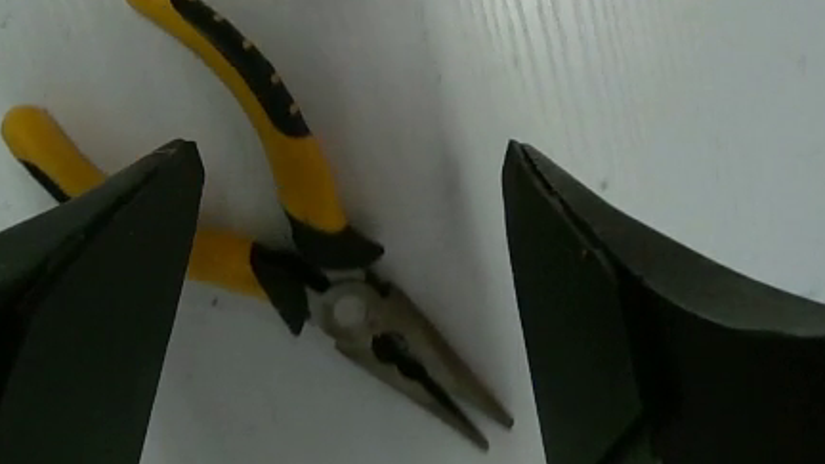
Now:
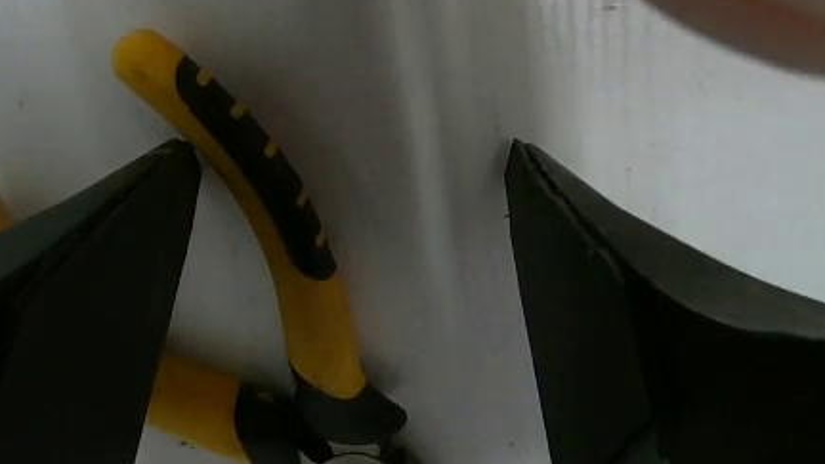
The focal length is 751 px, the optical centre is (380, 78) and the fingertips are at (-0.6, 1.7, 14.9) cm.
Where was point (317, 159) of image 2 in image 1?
[285, 48]
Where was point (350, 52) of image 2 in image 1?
out of view
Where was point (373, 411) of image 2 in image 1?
[356, 247]
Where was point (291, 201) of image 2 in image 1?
[267, 80]
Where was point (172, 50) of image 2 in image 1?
out of view
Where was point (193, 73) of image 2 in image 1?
out of view
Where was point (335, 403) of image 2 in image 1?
[324, 237]
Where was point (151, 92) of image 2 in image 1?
[154, 4]
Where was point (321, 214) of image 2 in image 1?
[292, 90]
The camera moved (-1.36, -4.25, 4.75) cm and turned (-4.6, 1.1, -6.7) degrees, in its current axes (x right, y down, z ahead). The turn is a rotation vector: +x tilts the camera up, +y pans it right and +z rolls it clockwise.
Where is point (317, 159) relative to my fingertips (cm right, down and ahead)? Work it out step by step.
Match in image 1: (285, 48)
Lens distortion: small
Without the rotation = (285, 48) rotated by (4.6, -1.1, 6.7) degrees = (277, -25)
Shift in y = -25 − 159 = -184 px
Pixels from centre = -25 − 78 = -103 px
Depth = (focal length × move down − pixels from centre × move ahead) / shift = (751 × (-4.25) − (-103) × 4.75) / (-184) = (-3191.75 − (-489.25)) / (-184) = -2702.5 / (-184) = 14.7 cm
Right of the camera = (x − centre x) × depth / focal length = (317 − 380) × 14.7 / 751 = -1.2 cm
Down from the camera = (y − centre y) × depth / focal length = (159 − 78) × 14.7 / 751 = 1.6 cm
From the fingertips = (right, down, depth) − fingertips = (-1.2, 1.6, 14.7) − (-0.6, 1.7, 14.9) = (-0.6, -0.1, -0.2) cm
Is that point where the fingertips would close? yes
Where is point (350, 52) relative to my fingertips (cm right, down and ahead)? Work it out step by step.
Match in image 1: out of view, so can't triangulate
Depth by eye ≈ 14.5 cm
Right of the camera = (x − centre x) × depth / focal length = (350 − 380) × 14.5 / 751 = -0.6 cm
Down from the camera = (y − centre y) × depth / focal length = (52 − 78) × 14.5 / 751 = -0.5 cm
From the fingertips = (right, down, depth) − fingertips = (-0.6, -0.5, 14.5) − (-0.6, 1.7, 14.9) = (0.0, -2.2, -0.4) cm
Is that point where the fingertips would close? maybe
